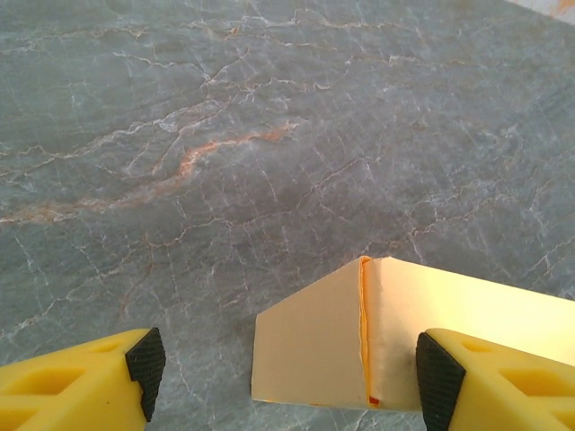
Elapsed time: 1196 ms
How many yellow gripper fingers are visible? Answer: Two yellow gripper fingers are visible.
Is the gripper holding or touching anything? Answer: The right finger overlaps the gold box in view, but it isn't clear whether it is touching it, and the box isn't gripped between the fingers.
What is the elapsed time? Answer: 1196 ms
Is the spot at pixel (437,219) in front of the spot at pixel (162,383), as seen from the camera? Reply YES or NO. Answer: NO
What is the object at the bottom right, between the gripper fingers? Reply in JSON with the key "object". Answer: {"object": "gold box"}
Give me the range from the camera to the spot at pixel (201,244). Use inches. No need to be exact. Answer: 7 inches
Less than 10 inches between the lens and the box at (314,346)? Reply YES or NO. Answer: YES
